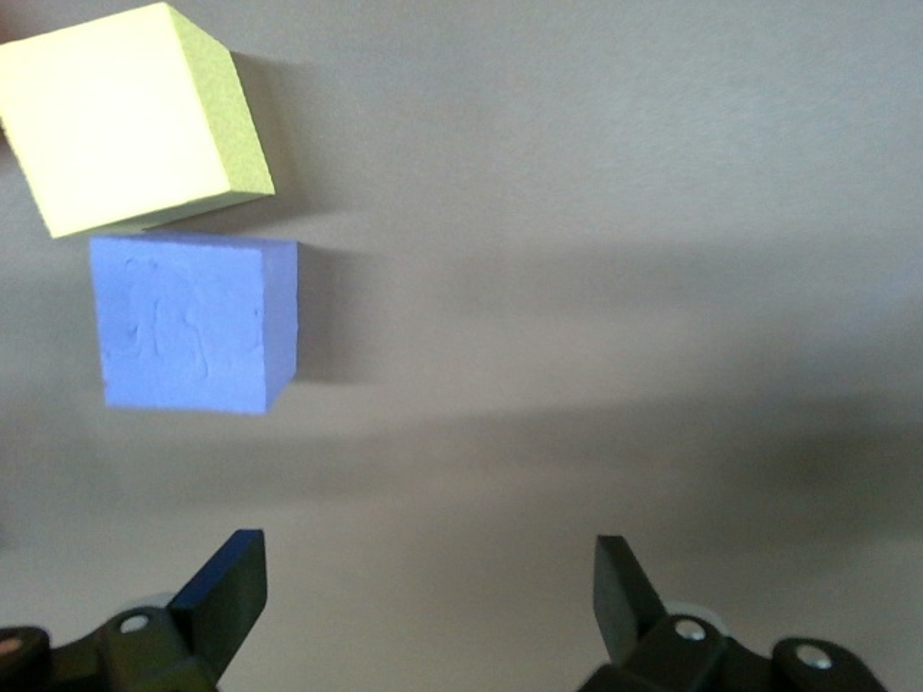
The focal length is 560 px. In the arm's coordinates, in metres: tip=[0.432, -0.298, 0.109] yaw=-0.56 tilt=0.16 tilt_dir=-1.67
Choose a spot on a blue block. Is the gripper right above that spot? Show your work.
Blue block: pixel (196, 310)
Where the gripper would land: (427, 424)
Error right in the picture ≈ -0.079 m
Error up in the picture ≈ 0.070 m
Picture right, in the arm's axes = (cos(yaw), sin(yaw)) = (cos(-0.56), sin(-0.56)) = (0.847, -0.531)
Picture up, in the arm's axes = (-sin(yaw), cos(yaw)) = (0.531, 0.847)
Move = error right × picture right + error up × picture up = -0.079 × (0.847, -0.531) + 0.070 × (0.531, 0.847) = (-0.030, 0.101) m
Target = tip + move = (0.432, -0.298) + (-0.030, 0.101) = (0.402, -0.197) m
Length of the move = √((-0.030)² + 0.101²) = 0.105 m
Lined up (within 0.02 m)? 0.105 ≥ 0.02, so no
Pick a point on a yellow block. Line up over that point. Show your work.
Yellow block: pixel (130, 129)
Where the gripper would land: (427, 424)
Error right in the picture ≈ -0.092 m
Error up in the picture ≈ 0.130 m
Picture right, in the arm's axes = (cos(yaw), sin(yaw)) = (cos(-0.56), sin(-0.56)) = (0.847, -0.531)
Picture up, in the arm's axes = (-sin(yaw), cos(yaw)) = (0.531, 0.847)
Move = error right × picture right + error up × picture up = -0.092 × (0.847, -0.531) + 0.130 × (0.531, 0.847) = (-0.009, 0.159) m
Target = tip + move = (0.432, -0.298) + (-0.009, 0.159) = (0.423, -0.139) m
Length of the move = √((-0.009)² + 0.159²) = 0.159 m
Lined up already (within 0.02 m)? 0.159 ≥ 0.02, so no
